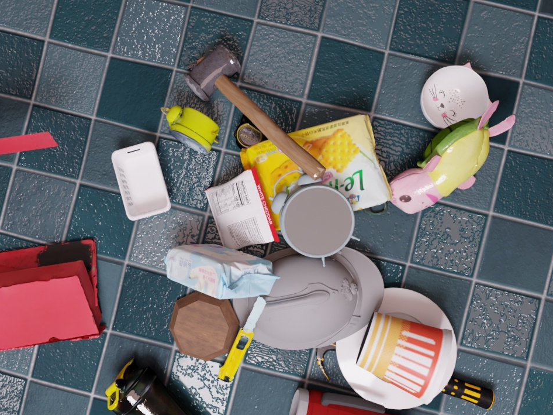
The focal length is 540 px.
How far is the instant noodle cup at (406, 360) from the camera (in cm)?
87.5
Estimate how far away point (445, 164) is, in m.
0.87
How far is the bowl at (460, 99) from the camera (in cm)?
95.6
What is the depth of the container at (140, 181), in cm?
97.5
